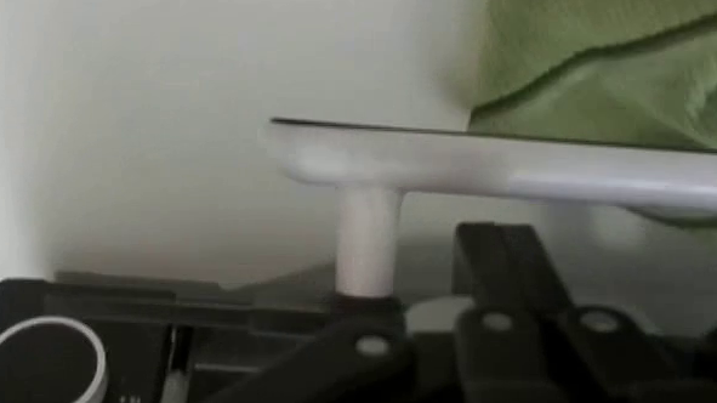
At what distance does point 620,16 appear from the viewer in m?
0.241

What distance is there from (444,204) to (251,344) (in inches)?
3.57

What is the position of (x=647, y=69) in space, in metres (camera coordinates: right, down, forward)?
(0.078, -0.036, 0.242)

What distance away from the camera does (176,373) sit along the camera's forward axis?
0.331 metres

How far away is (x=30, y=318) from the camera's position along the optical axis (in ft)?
1.079

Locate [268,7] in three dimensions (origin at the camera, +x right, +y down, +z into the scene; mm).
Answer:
(-29, -62, 284)

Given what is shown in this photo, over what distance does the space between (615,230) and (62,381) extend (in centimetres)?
21.0

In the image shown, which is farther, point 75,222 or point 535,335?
point 75,222

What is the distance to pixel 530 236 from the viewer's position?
0.162 meters

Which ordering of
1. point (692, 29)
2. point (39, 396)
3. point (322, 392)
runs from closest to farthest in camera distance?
point (322, 392), point (692, 29), point (39, 396)

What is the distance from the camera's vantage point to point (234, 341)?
1.116ft

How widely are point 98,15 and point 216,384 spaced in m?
0.139

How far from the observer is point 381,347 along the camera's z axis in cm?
11.9

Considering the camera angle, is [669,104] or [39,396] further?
[39,396]

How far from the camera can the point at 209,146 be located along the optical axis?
32.5 centimetres

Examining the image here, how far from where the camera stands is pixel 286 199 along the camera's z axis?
34.1 centimetres

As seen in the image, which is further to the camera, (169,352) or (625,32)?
(169,352)

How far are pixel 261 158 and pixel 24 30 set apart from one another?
92 mm

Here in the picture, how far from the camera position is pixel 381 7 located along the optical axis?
28.2cm

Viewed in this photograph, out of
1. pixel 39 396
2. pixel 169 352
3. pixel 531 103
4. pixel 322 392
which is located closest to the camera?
pixel 322 392

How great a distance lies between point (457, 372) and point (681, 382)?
0.028 meters

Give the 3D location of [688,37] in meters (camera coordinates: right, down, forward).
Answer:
(0.087, -0.043, 0.236)

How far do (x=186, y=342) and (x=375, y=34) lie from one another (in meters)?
0.139
